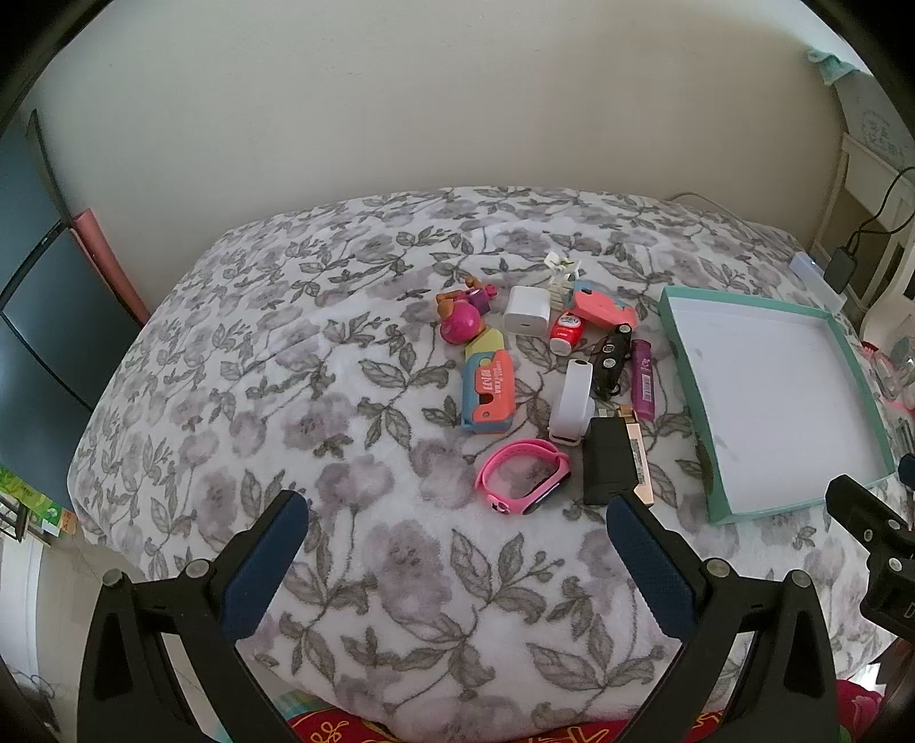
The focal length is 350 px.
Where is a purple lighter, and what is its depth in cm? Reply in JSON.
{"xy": [643, 378], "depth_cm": 27.0}
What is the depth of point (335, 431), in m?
0.296
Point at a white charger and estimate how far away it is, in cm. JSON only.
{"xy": [525, 315], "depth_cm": 30.8}
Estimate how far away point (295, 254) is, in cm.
50.3
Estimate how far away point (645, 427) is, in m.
0.257
